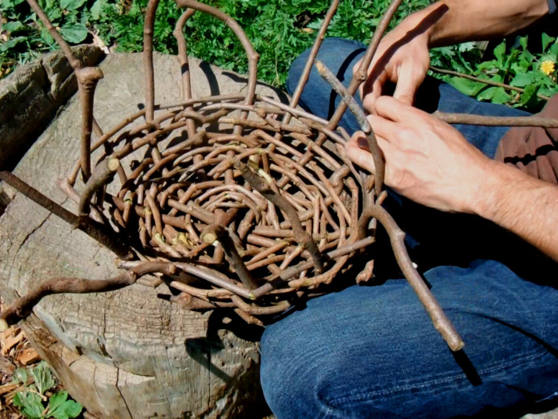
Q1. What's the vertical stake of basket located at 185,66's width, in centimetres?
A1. 1.2 cm

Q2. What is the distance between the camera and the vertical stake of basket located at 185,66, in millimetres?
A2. 1109 mm

